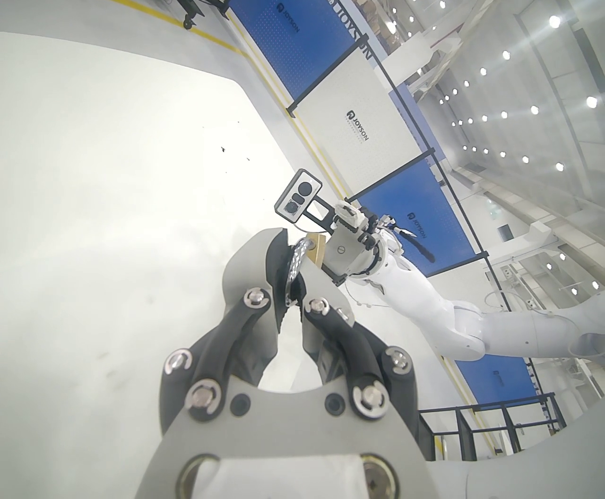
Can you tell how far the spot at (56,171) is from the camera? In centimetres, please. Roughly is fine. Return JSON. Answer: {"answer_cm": 21}
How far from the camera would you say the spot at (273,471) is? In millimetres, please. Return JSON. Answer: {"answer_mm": 47}
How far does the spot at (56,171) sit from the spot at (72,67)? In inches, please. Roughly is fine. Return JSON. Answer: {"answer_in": 7}
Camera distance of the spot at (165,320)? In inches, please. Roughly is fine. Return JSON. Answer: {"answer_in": 10}
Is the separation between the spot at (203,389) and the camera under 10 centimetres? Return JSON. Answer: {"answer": true}
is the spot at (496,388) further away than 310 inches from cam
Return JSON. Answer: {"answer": false}
